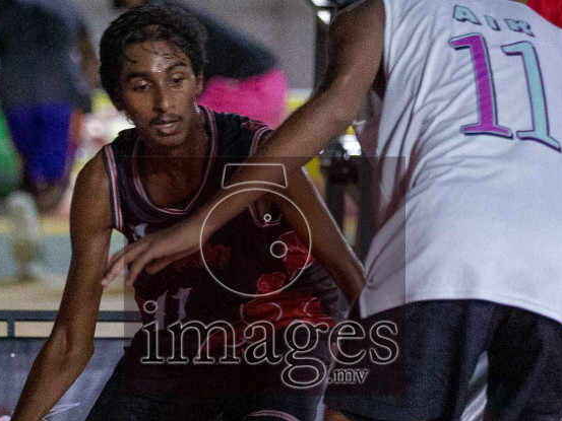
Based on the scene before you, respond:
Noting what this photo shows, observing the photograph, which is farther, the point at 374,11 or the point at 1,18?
the point at 1,18

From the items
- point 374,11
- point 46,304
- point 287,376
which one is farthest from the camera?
point 46,304

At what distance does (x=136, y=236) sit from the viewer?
8.38m

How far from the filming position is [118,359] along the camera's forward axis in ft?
34.3

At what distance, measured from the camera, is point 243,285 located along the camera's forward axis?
865 centimetres

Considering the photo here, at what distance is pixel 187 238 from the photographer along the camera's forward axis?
691 centimetres

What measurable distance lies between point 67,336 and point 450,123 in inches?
55.5

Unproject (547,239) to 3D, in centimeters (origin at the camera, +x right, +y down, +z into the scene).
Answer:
(55, 6, 700)

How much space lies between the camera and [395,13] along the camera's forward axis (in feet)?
23.5

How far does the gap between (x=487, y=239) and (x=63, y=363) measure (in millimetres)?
1583

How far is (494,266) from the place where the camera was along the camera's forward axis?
689 cm

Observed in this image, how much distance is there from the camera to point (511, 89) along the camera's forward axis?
7226 mm

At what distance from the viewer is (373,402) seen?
6.98m

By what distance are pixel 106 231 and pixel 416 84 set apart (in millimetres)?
1342

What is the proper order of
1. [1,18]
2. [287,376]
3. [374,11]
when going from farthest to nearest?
1. [1,18]
2. [287,376]
3. [374,11]

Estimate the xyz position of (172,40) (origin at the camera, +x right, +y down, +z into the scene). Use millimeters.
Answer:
(-259, -406, 8142)

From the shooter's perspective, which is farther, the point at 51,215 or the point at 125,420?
the point at 51,215

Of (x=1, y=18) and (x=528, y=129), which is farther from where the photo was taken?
(x=1, y=18)

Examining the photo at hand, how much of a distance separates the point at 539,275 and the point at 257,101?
56.4 feet

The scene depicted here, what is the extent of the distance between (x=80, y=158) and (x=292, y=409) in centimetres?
2464

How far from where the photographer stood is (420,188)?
709 cm

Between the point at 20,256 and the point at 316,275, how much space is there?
17125 millimetres

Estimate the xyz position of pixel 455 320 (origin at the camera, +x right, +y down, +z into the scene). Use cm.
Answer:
(36, 22, 694)
